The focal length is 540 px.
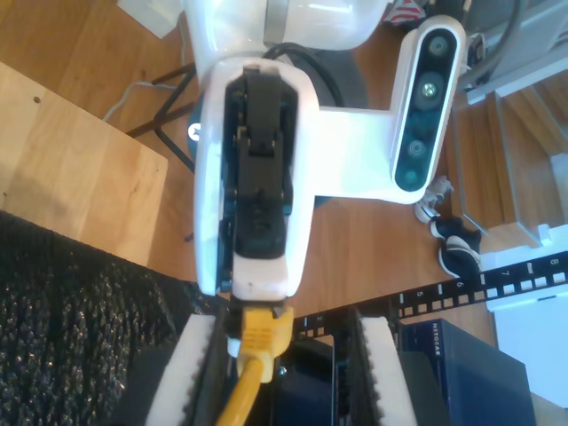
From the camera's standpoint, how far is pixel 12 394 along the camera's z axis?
1.404ft

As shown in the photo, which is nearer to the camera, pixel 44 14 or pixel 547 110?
pixel 44 14

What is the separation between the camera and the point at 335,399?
0.589 meters

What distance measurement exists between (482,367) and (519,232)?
7.246ft

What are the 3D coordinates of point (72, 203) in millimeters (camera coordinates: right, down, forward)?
(-260, -9, 649)

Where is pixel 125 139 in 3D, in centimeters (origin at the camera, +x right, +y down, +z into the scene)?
(-22.4, -9.7, 73.8)

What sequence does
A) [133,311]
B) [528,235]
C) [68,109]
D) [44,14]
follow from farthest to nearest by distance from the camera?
[528,235] → [44,14] → [68,109] → [133,311]

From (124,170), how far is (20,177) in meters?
0.138

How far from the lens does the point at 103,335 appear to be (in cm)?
50.1

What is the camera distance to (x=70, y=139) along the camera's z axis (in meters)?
0.674

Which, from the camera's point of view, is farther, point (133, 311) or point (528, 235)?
point (528, 235)

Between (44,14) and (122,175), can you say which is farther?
(44,14)

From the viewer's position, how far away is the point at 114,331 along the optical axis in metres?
0.509

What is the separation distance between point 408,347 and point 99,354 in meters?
0.305

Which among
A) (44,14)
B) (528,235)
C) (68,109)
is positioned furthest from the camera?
(528,235)

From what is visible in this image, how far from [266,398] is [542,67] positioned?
2652 millimetres

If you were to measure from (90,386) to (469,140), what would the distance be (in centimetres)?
282.6

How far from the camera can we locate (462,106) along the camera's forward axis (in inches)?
123.55

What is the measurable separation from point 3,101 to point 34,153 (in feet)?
0.217

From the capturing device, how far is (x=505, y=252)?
108.32 inches

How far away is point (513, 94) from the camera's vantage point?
2.955 metres

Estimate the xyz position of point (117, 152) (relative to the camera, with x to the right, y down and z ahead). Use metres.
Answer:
(-0.230, -0.078, 0.721)

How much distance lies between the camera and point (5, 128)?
2.019 feet
